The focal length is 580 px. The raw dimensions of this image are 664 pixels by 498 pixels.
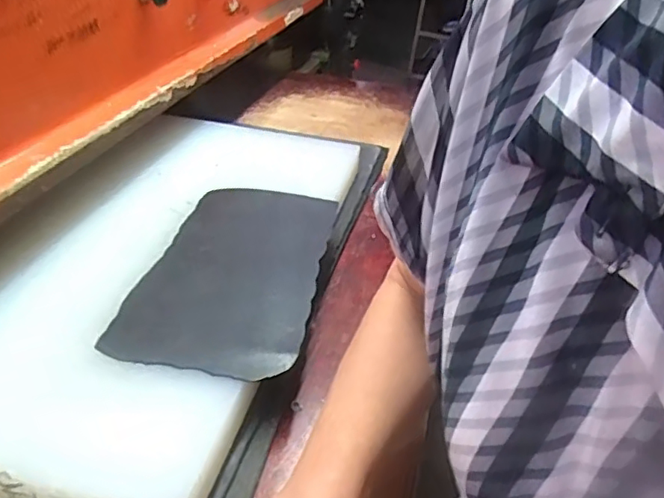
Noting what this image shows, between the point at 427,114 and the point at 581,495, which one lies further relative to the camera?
the point at 427,114

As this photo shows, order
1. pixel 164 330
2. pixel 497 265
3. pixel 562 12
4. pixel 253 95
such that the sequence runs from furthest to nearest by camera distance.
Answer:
pixel 253 95 → pixel 164 330 → pixel 497 265 → pixel 562 12

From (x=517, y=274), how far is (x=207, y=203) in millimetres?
500

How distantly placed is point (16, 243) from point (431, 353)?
1.390 feet

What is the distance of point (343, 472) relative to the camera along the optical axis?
1.103 feet

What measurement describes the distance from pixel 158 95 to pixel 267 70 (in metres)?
0.634

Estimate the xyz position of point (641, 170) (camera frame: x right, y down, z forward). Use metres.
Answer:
(0.096, -0.024, 0.180)

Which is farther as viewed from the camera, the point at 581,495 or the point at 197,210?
the point at 197,210

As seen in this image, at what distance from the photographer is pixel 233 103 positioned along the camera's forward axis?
127.2 centimetres

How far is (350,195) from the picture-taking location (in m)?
0.827

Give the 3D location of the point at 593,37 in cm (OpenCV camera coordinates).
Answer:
(9.4, -7.6, 20.7)

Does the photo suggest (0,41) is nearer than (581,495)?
No

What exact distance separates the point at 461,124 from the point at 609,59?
75 millimetres

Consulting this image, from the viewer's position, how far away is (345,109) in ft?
3.768

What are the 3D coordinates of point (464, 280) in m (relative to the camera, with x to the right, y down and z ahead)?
(0.059, 0.014, 0.257)

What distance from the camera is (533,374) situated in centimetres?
23.4

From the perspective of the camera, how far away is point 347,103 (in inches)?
46.56

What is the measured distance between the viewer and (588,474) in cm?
22.4

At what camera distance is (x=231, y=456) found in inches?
17.79

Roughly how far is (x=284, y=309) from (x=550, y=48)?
1.210ft

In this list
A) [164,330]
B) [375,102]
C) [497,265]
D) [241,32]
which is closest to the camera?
[497,265]

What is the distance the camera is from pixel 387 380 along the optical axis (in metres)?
0.370

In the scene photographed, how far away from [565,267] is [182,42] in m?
0.759
